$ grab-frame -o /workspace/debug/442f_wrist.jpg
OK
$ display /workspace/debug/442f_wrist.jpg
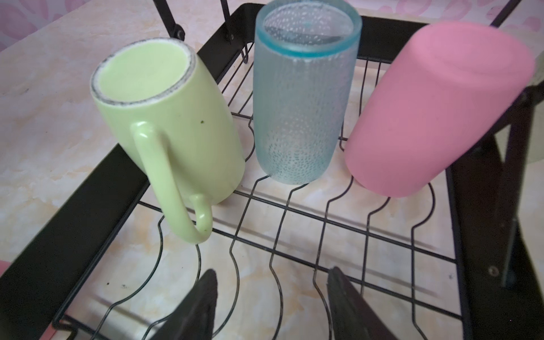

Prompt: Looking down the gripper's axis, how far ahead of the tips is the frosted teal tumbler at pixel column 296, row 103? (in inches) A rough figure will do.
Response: 2in

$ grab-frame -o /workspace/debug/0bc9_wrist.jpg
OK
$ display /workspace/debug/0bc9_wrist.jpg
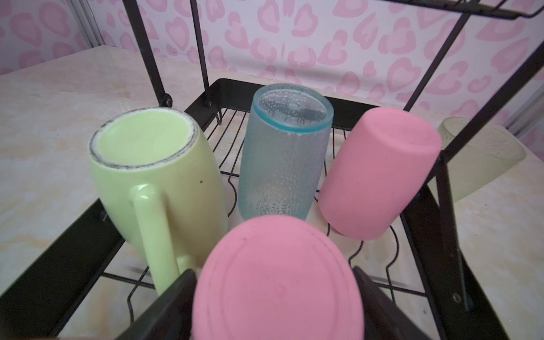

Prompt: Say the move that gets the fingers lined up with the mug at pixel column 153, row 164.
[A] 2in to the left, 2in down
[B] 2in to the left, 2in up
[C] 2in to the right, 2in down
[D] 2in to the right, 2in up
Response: B

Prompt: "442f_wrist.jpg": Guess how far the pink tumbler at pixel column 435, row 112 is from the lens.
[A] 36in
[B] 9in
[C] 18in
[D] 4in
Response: D

